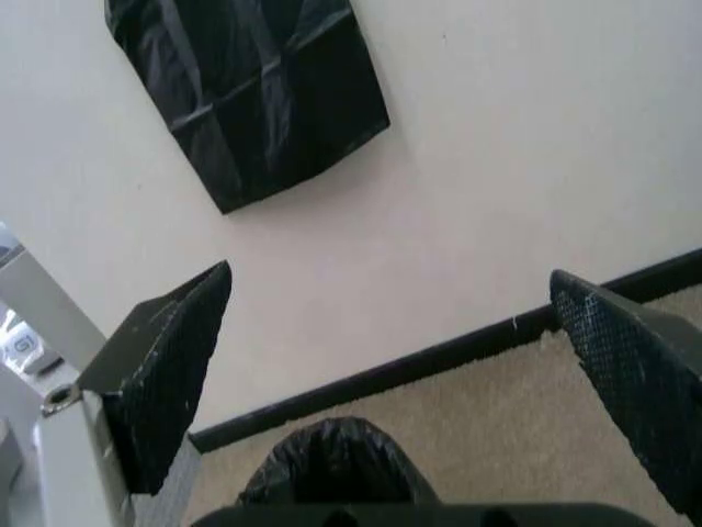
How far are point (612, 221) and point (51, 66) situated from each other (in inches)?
33.57

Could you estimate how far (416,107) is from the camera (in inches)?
19.09

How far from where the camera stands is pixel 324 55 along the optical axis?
0.429 m

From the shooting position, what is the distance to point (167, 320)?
0.282 feet

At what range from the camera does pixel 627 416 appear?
84 mm

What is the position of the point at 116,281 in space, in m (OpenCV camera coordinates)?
(-0.448, 0.023, 0.694)

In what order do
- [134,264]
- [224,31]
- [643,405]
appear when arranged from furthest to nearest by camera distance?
[134,264] > [224,31] > [643,405]

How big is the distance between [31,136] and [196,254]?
0.282 m

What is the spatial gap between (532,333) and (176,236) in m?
0.660

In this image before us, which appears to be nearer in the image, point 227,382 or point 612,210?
point 612,210

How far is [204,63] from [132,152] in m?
0.197

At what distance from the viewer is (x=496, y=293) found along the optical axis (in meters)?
0.625

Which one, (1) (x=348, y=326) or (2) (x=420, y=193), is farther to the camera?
(1) (x=348, y=326)

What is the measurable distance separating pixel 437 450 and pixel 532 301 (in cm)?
26.1

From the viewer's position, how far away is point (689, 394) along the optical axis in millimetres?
68

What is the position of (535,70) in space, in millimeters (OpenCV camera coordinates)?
(246, -188, 449)

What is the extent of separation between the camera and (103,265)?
2.220ft

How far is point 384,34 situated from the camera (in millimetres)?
446

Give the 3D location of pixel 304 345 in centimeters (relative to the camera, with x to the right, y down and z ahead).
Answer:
(-8.3, 12.2, 73.1)

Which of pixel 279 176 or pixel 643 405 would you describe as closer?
pixel 643 405

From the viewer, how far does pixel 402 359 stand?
2.376 ft

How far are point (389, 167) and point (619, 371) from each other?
46.5cm

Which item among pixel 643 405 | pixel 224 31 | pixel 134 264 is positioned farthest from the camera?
pixel 134 264
